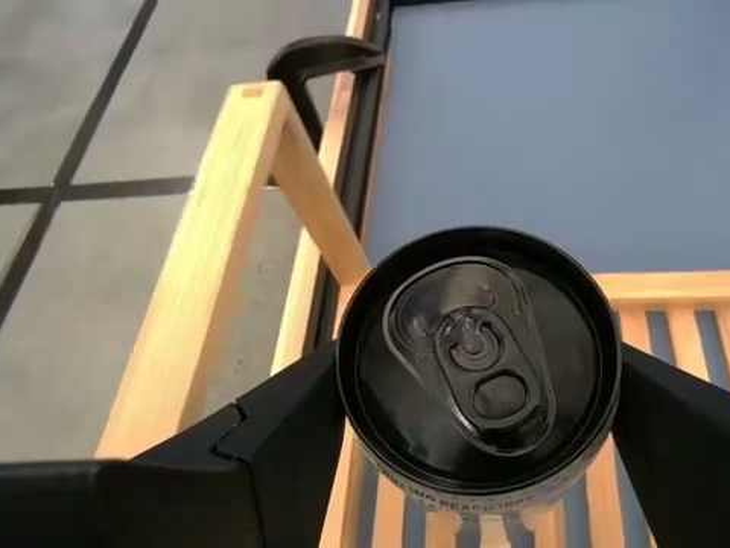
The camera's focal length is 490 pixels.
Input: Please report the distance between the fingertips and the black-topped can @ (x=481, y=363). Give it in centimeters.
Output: 1.7cm
